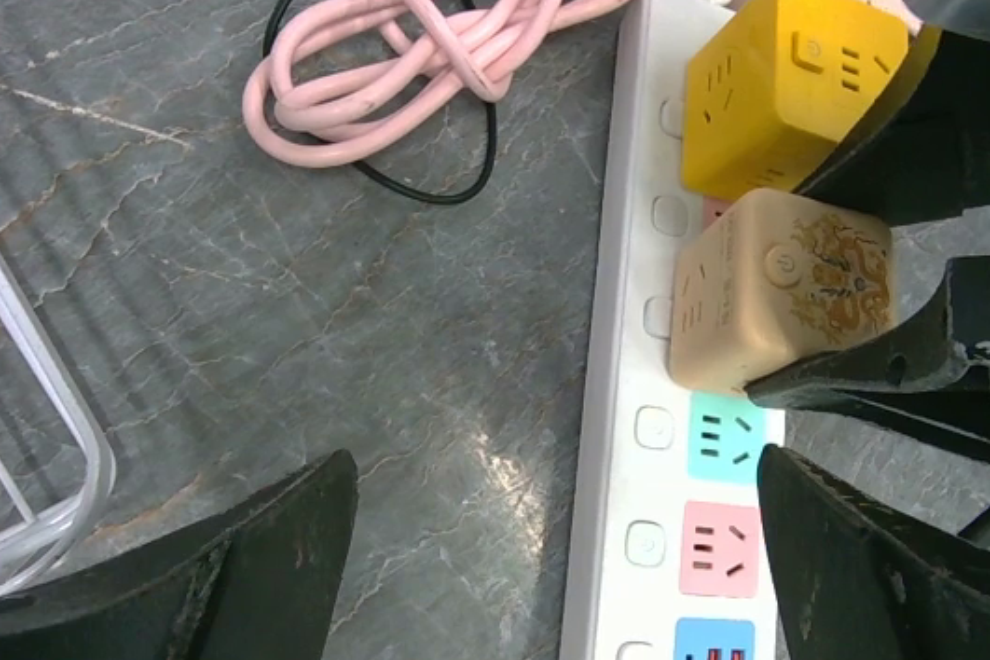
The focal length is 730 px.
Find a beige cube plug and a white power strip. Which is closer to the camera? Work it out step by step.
Beige cube plug: at (783, 282), depth ~ 22.6 cm
White power strip: at (672, 606), depth ~ 26.0 cm
Compare the depths: 22.6 < 26.0
Closer to the camera: beige cube plug
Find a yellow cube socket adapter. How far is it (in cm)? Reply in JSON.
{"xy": [804, 58], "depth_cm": 23.9}
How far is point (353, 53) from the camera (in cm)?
27.9
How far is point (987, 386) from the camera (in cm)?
16.6
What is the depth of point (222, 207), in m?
0.254
